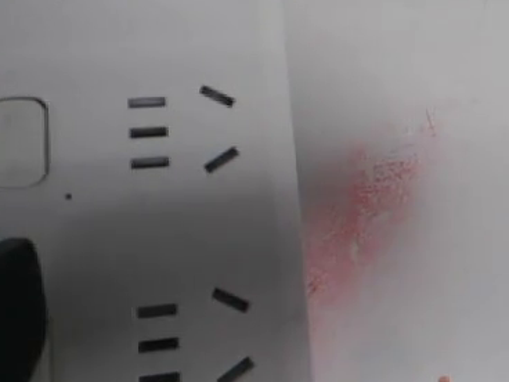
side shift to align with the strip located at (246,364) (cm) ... left by 1.5
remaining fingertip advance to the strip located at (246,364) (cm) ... 1.2
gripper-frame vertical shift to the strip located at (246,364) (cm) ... down by 1.7
